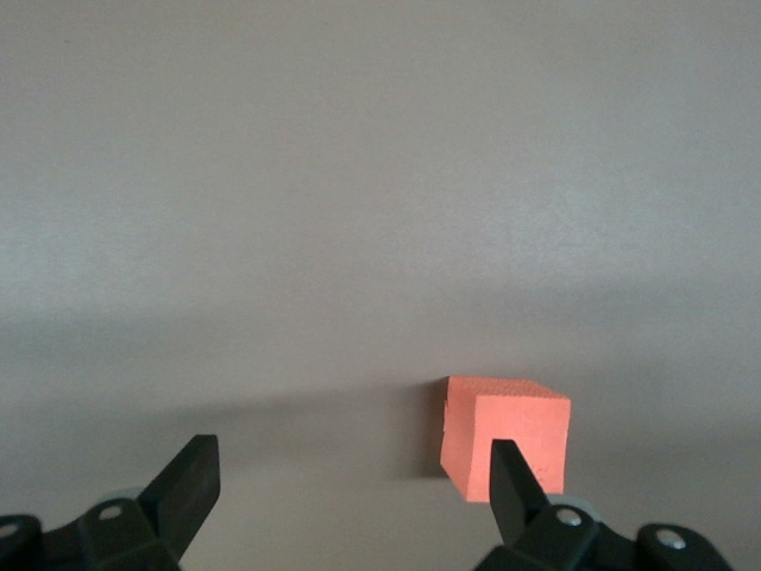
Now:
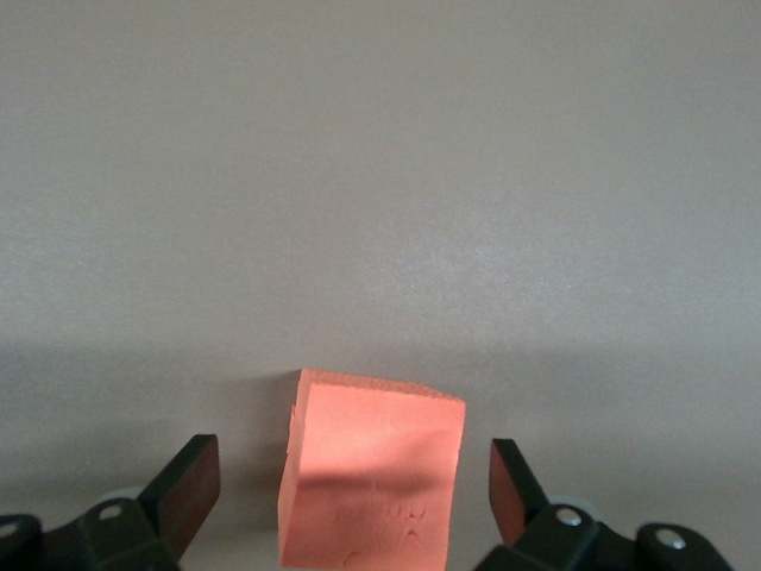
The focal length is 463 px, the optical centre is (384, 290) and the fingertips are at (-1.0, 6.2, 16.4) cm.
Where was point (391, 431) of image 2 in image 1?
[525, 420]
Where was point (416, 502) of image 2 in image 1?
[543, 461]
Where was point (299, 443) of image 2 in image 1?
[466, 430]
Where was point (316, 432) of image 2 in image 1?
[481, 425]
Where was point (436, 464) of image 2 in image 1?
[554, 439]
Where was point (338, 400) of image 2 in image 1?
[492, 404]
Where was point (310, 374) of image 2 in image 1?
[459, 380]
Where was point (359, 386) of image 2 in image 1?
[501, 392]
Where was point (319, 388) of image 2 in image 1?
[481, 398]
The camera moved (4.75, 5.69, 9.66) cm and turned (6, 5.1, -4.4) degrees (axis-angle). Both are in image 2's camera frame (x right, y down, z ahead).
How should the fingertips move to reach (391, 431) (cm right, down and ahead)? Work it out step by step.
Match in image 1: (525, 420)
Lens distortion: small
With the camera's turn undone = (525, 420) rotated by (-6, -5.1, 4.4) degrees = (473, 480)
Shift in x = 473 - 391 = 82 px
Pixels from centre = 473 - 384 = 89 px
Depth = (focal length * move right - pixels from centre * move ahead) / shift = (463 * 4.75 - 89 * 9.66) / 82 = (2199.25 - 859.74) / 82 = 1339.51 / 82 = 16.3 cm
Right of the camera = (x - centre x) * depth / focal length = (391 - 384) * 16.3 / 463 = 0.2 cm
Down from the camera = (y - centre y) * depth / focal length = (431 - 290) * 16.3 / 463 = 5.0 cm
From the fingertips = (right, down, depth) - fingertips = (0.2, 5.0, 16.3) - (-1.0, 6.2, 16.4) = (1.2, -1.2, -0.1) cm
Would closing now pinch that exact spot? maybe
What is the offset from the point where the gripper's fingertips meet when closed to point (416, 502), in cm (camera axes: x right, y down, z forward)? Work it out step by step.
Match in image 1: (543, 461)
Lens distortion: small
With the camera's turn undone = (543, 461) rotated by (-6, -5.1, 4.4) degrees = (489, 524)
Shift in x = 489 - 416 = 73 px
Pixels from centre = 489 - 384 = 105 px
Depth = (focal length * move right - pixels from centre * move ahead) / shift = (463 * 4.75 - 105 * 9.66) / 73 = (2199.25 - 1014.3) / 73 = 1184.95 / 73 = 16.2 cm
Right of the camera = (x - centre x) * depth / focal length = (416 - 384) * 16.2 / 463 = 1.1 cm
Down from the camera = (y - centre y) * depth / focal length = (502 - 290) * 16.2 / 463 = 7.4 cm
From the fingertips = (right, down, depth) - fingertips = (1.1, 7.4, 16.2) - (-1.0, 6.2, 16.4) = (2.1, 1.2, -0.2) cm
Would closing now pinch that exact spot? maybe
